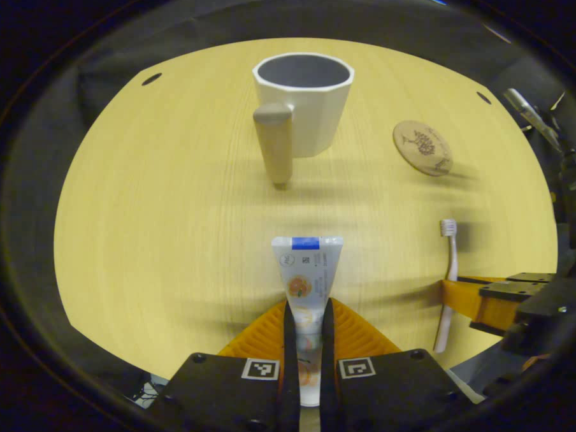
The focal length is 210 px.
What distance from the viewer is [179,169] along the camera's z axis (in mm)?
239

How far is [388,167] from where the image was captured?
22.6cm

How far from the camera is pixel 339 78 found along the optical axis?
0.151 metres

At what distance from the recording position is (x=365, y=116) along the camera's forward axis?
248 mm

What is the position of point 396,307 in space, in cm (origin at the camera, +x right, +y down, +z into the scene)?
(11.8, 11.6, 18.3)

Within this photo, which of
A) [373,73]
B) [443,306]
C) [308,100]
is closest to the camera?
[308,100]

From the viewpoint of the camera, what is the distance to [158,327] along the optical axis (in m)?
0.186

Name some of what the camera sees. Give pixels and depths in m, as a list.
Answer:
- round cork coaster (422, 147): 0.230 m
- white cup (307, 104): 0.144 m
- table (167, 229): 0.218 m

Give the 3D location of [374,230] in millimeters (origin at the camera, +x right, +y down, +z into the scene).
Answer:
(95, 18, 208)

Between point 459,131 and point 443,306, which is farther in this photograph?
point 459,131

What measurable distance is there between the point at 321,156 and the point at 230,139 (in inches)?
4.77

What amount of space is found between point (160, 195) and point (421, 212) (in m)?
0.331

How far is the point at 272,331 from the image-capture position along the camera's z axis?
9.9cm

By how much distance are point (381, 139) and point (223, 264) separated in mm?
265

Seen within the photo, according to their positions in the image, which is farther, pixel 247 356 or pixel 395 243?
pixel 395 243

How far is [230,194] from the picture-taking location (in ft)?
0.739

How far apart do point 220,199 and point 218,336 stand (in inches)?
7.03

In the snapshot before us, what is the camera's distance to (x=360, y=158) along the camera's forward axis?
0.757 feet
